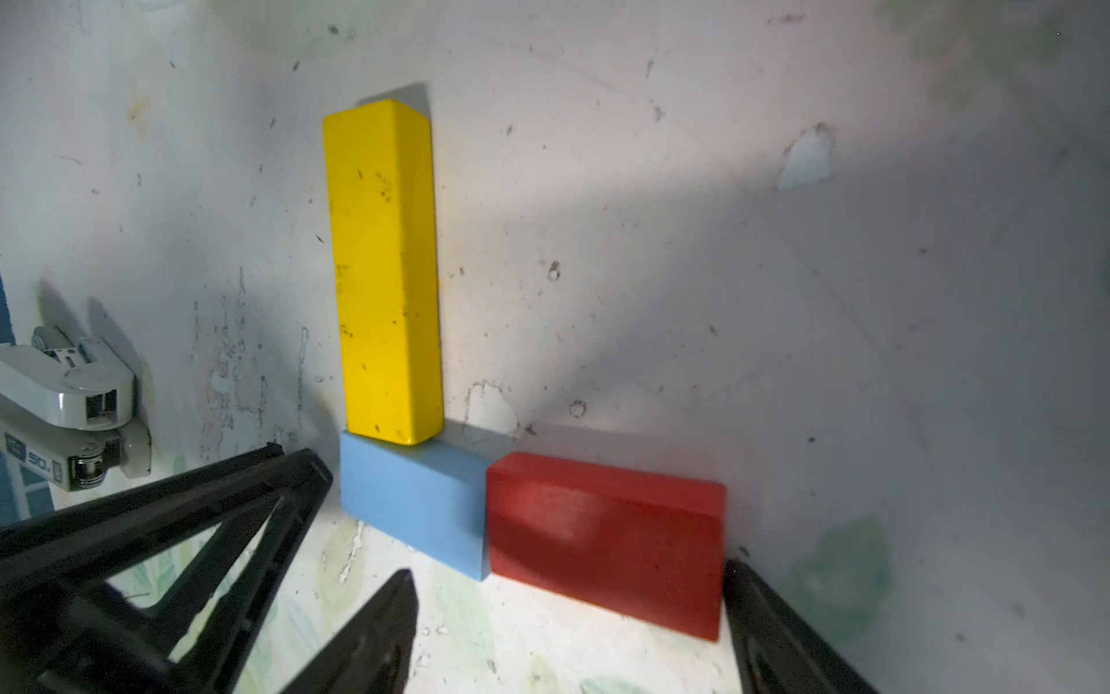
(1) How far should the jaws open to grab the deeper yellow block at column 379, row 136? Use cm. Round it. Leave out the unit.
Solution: 3
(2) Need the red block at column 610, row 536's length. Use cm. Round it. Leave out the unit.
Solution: 6
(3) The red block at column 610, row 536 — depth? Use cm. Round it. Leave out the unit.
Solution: 9
